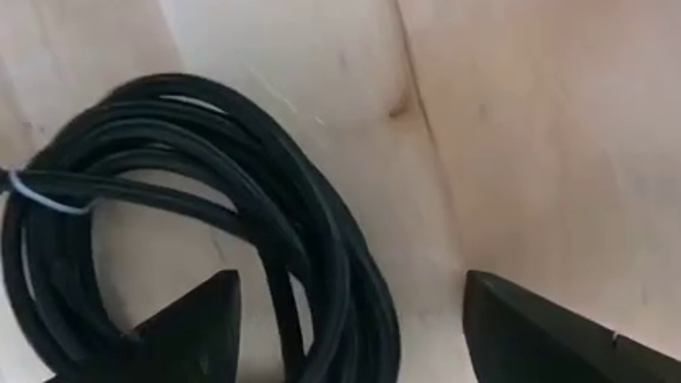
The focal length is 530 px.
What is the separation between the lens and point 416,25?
10.3 cm

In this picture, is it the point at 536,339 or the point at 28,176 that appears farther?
the point at 28,176

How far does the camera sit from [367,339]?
0.357ft

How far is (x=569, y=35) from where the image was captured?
0.097 meters

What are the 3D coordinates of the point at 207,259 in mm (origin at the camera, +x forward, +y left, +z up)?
(120, 30, -16)

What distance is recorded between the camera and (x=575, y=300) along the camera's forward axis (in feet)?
0.355

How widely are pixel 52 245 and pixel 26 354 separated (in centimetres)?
4.9

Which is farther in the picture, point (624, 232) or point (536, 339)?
point (624, 232)

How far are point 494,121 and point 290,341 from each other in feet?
0.196

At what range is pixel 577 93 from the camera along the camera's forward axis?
99 millimetres

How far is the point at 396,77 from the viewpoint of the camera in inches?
4.16

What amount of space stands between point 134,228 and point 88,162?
1.9 centimetres

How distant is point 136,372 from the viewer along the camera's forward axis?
6.3 centimetres

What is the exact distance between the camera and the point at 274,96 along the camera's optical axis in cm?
11.2

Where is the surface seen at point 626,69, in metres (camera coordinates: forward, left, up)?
(0.097, -0.051, 0.022)

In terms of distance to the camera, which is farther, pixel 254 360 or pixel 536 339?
pixel 254 360

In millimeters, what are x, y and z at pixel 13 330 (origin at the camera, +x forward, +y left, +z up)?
(143, 92, -39)

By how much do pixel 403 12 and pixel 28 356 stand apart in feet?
0.444

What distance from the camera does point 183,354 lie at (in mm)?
70
